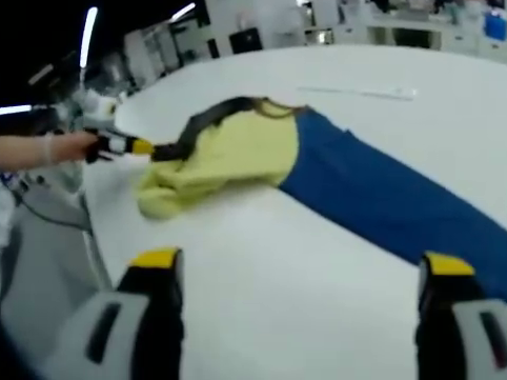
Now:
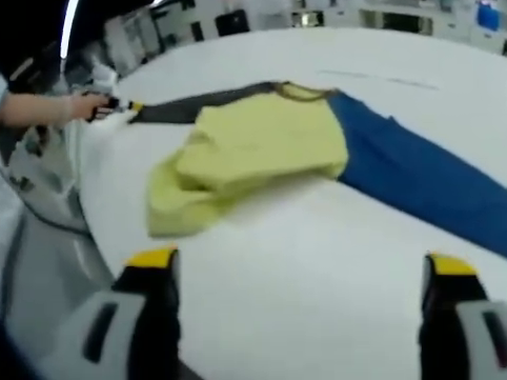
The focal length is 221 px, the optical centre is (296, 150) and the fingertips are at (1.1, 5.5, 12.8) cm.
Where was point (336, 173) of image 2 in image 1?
[277, 181]
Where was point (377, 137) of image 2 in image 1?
[328, 150]
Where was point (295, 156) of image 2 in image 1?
[246, 165]
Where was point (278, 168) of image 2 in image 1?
[233, 174]
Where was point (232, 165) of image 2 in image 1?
[197, 169]
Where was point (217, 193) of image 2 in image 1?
[178, 192]
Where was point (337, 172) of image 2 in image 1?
[278, 180]
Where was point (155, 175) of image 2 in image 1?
[141, 175]
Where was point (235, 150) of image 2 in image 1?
[205, 158]
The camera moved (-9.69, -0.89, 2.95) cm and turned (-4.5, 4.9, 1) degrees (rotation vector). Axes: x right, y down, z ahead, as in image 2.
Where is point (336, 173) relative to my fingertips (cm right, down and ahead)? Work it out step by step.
Match in image 1: (277, 181)
Lens distortion: small
Without the rotation = (277, 181) rotated by (4.5, -4.9, -1) degrees = (258, 164)
Shift in x = 258 − 336 = -78 px
Pixels from centre = 258 − 296 = -38 px
Depth = (focal length × move right − pixels from centre × move ahead) ÷ shift = (221 × (-9.69) − (-38) × 2.95) ÷ (-78) = (-2141.49 − (-112.1)) ÷ (-78) = -2029.39 ÷ (-78) = 26.0 cm
Right of the camera = (x − centre x) × depth ÷ focal length = (336 − 296) × 26.0 ÷ 221 = 4.7 cm
Down from the camera = (y − centre y) × depth ÷ focal length = (173 − 150) × 26.0 ÷ 221 = 2.7 cm
Offset = (right, down, depth) − fingertips = (4.7, 2.7, 26.0) − (1.1, 5.5, 12.8) = (3.6, -2.8, 13.2) cm
Would the fingertips close on that exact spot? no
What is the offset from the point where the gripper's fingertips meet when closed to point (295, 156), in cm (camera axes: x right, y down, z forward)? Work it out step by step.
Match in image 1: (246, 165)
Lens distortion: small
Without the rotation = (246, 165) rotated by (4.5, -4.9, -1) degrees = (226, 149)
Shift in x = 226 − 295 = -69 px
Pixels from centre = 226 − 296 = -70 px
Depth = (focal length × move right − pixels from centre × move ahead) ÷ shift = (221 × (-9.69) − (-70) × 2.95) ÷ (-69) = (-2141.49 − (-206.5)) ÷ (-69) = -1934.99 ÷ (-69) = 28.0 cm
Right of the camera = (x − centre x) × depth ÷ focal length = (295 − 296) × 28.0 ÷ 221 = -0.1 cm
Down from the camera = (y − centre y) × depth ÷ focal length = (156 − 150) × 28.0 ÷ 221 = 0.8 cm
Offset = (right, down, depth) − fingertips = (-0.1, 0.8, 28.0) − (1.1, 5.5, 12.8) = (-1.2, -4.7, 15.2) cm
Would the fingertips close on that exact spot? no
